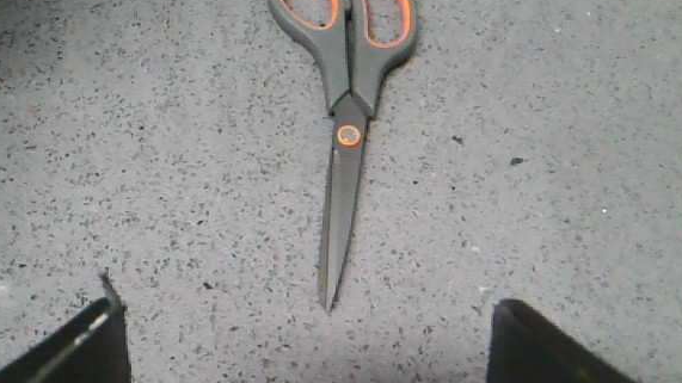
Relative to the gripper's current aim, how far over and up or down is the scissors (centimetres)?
2.0 right, 2.4 up
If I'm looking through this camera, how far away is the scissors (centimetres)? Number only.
29.1
